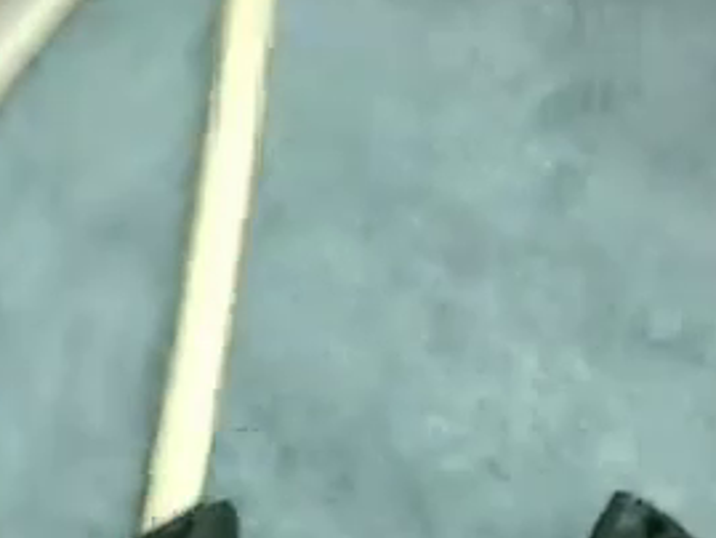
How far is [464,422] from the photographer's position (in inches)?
5.76

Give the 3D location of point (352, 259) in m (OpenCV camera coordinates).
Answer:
(-0.001, -0.001, 0.153)

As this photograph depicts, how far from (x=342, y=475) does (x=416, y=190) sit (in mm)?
39

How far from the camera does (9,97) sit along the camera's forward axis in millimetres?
157

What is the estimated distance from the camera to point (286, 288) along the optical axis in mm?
150

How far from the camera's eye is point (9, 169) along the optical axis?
153mm

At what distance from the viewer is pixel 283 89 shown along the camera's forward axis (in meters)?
0.16

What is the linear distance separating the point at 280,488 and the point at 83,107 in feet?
0.19

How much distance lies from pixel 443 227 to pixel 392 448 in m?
0.03

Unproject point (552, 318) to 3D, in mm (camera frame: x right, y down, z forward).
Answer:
(25, 6, 153)

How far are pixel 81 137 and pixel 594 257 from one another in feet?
0.23

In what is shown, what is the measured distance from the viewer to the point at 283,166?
157 mm

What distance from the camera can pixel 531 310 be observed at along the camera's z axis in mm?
153

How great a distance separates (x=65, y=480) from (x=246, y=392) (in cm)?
2.3

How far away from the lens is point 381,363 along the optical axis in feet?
0.49

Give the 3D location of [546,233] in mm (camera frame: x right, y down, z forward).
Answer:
(25, -5, 158)

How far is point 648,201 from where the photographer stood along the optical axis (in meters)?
0.16

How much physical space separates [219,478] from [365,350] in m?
0.02
